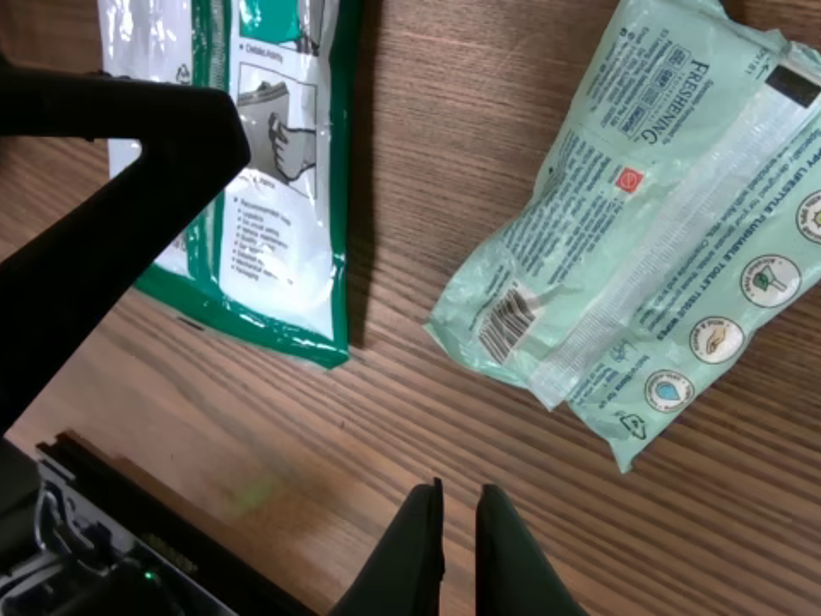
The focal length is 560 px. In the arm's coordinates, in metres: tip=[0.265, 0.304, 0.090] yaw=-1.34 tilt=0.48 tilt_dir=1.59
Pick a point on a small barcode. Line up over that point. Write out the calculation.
Small barcode: at (510, 317)
Spot straight below the gripper: (577, 355)
Error right in the picture ≈ -0.022 m
Error up in the picture ≈ 0.006 m
Picture right, in the arm's axes = (cos(yaw), sin(yaw)) = (cos(-1.34), sin(-1.34)) = (0.229, -0.973)
Picture up, in the arm's axes = (-sin(yaw), cos(yaw)) = (0.973, 0.229)
Move = error right · picture right + error up · picture up = -0.022 · (0.229, -0.973) + 0.006 · (0.973, 0.229) = (0.001, 0.023) m
New position = tip + move = (0.265, 0.304) + (0.001, 0.023) = (0.266, 0.327) m
Distance to move = √(0.001² + 0.023²) = 0.023 m
Lined up to begin with (within 0.02 m)? 0.023 ≥ 0.02, so no
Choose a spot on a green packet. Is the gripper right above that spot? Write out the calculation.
Green packet: at (734, 161)
Spot straight below the gripper: (577, 355)
Error right in the picture ≈ 0.032 m
Error up in the picture ≈ 0.054 m
Picture right, in the arm's axes = (cos(yaw), sin(yaw)) = (cos(-1.34), sin(-1.34)) = (0.229, -0.973)
Picture up, in the arm's axes = (-sin(yaw), cos(yaw)) = (0.973, 0.229)
Move = error right · picture right + error up · picture up = 0.032 · (0.229, -0.973) + 0.054 · (0.973, 0.229) = (0.060, -0.019) m
New position = tip + move = (0.265, 0.304) + (0.060, -0.019) = (0.325, 0.285) m
Distance to move = √(0.060² + (-0.019)²) = 0.063 m
Lined up (within 0.02 m)? 0.063 ≥ 0.02, so no
